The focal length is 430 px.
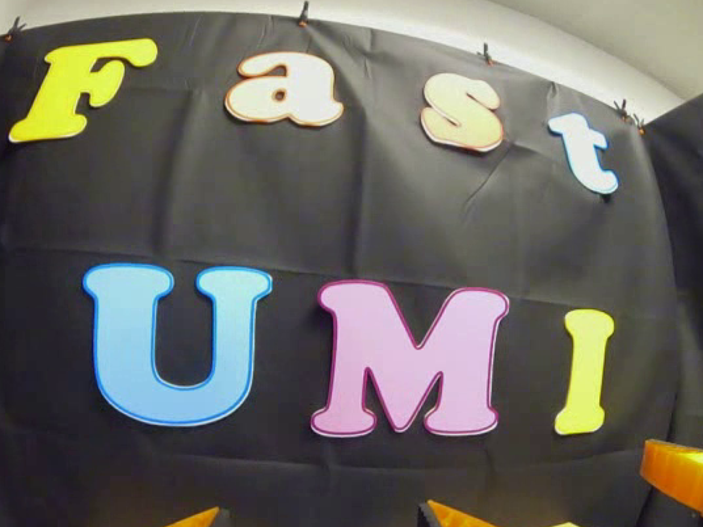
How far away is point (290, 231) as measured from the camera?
70.3cm

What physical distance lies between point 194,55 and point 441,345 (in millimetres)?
814

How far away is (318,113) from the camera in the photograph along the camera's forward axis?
0.76 m

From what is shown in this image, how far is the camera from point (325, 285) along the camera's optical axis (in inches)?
27.36

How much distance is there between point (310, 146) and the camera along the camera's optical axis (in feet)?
2.43

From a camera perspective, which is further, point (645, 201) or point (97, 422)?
point (645, 201)

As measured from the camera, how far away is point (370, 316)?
27.20 inches

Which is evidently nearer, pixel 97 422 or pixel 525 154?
pixel 97 422

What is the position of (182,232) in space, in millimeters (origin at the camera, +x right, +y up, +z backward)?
(-281, 66, -667)

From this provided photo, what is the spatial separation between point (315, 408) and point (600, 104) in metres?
1.09

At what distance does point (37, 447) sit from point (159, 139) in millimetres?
698

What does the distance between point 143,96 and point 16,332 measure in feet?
1.87

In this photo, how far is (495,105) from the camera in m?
0.83

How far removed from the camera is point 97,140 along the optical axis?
2.197ft

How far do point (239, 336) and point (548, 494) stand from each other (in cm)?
73.1

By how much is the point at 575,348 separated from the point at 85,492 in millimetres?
1009

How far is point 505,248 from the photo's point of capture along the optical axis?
76.0 cm

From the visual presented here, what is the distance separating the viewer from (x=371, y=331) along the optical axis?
687 mm

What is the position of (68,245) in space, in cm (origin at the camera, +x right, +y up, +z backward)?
(-49.8, 5.7, -62.6)

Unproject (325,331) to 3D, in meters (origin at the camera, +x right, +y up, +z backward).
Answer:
(-0.042, -0.126, -0.680)
